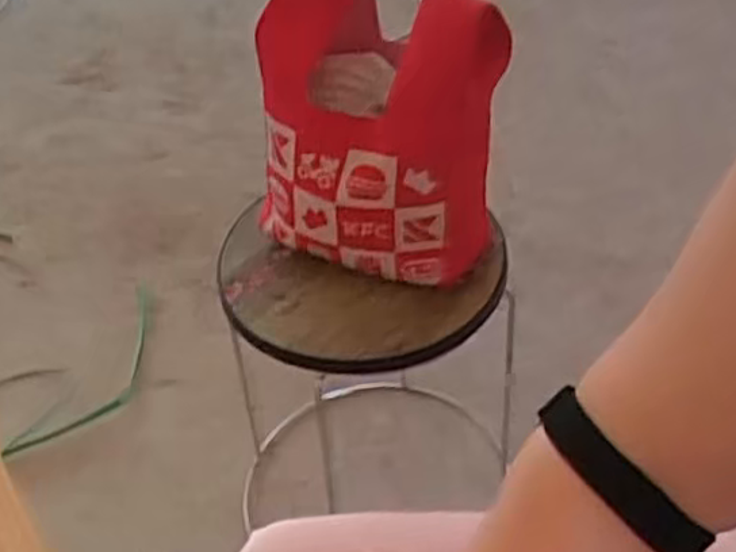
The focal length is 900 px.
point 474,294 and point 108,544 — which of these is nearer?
point 474,294

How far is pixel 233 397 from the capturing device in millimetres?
1305

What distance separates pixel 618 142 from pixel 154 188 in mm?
879

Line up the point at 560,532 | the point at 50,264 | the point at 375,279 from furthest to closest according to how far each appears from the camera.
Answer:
the point at 50,264, the point at 375,279, the point at 560,532

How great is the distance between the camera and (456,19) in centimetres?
69.8

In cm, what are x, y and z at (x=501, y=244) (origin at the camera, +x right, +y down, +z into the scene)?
(12.6, -3.0, 84.9)

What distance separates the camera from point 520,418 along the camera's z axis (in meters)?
1.187

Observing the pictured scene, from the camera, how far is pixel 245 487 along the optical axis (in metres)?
1.193

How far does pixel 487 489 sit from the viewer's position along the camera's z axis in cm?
118.1

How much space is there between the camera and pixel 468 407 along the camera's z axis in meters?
1.242

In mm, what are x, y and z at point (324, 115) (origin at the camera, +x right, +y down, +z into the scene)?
(-37, -134, 745)

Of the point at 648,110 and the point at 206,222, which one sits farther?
the point at 648,110

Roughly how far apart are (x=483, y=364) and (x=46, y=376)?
67.1 cm

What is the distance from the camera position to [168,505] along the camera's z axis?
3.946 ft

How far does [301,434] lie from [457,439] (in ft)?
0.701

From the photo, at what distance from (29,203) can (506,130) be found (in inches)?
34.75

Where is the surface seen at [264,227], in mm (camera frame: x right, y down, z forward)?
(-101, -47, 872)

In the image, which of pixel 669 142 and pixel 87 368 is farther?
pixel 669 142

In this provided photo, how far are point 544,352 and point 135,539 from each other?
59.9 centimetres

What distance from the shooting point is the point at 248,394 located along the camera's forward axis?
1.308 meters

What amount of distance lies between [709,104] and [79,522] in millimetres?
1380

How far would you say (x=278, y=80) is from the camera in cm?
77.3

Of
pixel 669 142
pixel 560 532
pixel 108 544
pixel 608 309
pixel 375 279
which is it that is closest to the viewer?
pixel 560 532
